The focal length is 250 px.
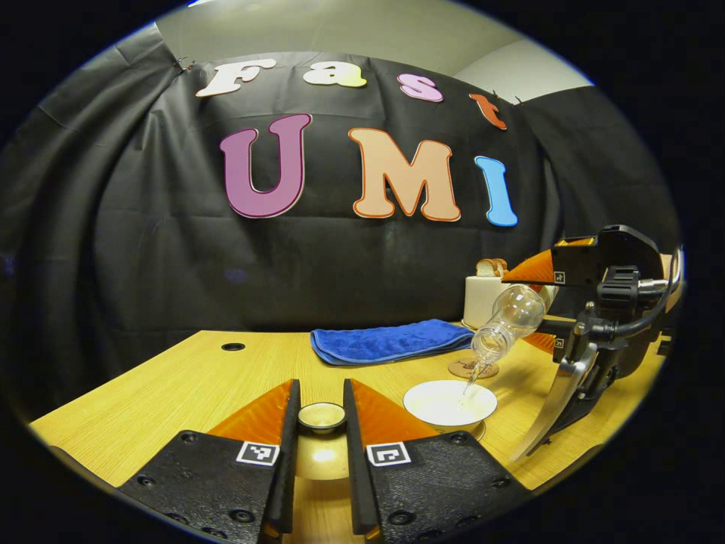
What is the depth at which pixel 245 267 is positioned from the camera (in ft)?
1.829

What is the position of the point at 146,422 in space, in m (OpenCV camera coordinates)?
(-0.207, 0.177, 0.120)

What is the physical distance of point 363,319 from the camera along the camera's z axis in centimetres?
63.4

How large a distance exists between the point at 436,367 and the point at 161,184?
0.848 m

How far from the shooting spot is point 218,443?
2.07 inches

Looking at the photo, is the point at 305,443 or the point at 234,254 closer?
the point at 305,443

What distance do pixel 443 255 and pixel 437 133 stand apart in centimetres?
46.7

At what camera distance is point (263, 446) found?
0.192ft

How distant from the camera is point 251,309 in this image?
0.566 metres

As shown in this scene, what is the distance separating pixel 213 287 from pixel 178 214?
0.259 m

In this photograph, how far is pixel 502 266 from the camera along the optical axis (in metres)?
0.566

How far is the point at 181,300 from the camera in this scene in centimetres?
50.8

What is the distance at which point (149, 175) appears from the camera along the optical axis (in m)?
0.450

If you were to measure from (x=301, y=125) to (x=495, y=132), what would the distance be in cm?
76.1

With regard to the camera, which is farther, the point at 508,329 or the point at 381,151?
the point at 381,151

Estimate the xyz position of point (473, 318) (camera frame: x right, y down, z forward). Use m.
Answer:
(0.316, 0.143, 0.622)

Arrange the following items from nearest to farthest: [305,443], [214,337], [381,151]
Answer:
[305,443], [214,337], [381,151]
